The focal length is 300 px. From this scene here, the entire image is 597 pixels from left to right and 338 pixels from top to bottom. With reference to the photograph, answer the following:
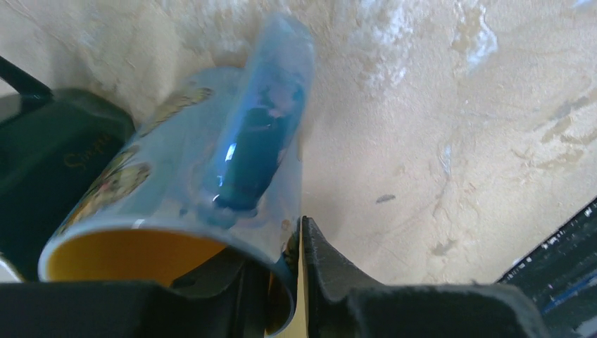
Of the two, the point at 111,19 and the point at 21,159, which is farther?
the point at 111,19

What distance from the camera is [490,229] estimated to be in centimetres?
23.7

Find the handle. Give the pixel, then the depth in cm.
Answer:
[261, 127], 8.1 cm

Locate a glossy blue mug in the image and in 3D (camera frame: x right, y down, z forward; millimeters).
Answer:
[176, 162], at (-40, -3, 95)

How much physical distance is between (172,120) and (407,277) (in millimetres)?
247

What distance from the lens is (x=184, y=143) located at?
102 millimetres

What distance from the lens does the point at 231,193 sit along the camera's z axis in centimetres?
8.3

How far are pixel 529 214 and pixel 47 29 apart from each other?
335 mm

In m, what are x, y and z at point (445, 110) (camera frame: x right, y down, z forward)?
(0.086, -0.037, 0.181)

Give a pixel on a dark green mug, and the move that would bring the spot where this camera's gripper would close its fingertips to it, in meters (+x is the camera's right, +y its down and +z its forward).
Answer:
(49,162), offset (-0.102, -0.028, -0.019)

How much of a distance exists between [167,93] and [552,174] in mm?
259

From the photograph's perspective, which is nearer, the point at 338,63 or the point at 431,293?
the point at 431,293

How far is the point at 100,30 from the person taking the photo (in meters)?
0.163

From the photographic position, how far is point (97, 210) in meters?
0.083

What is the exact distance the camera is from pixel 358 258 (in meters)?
0.264

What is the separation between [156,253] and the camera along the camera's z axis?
14.0cm

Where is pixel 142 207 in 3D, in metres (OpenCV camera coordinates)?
(-0.043, 0.010, 0.081)

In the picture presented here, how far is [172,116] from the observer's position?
116 mm

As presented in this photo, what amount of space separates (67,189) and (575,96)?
0.882 ft

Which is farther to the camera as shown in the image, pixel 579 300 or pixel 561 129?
pixel 579 300
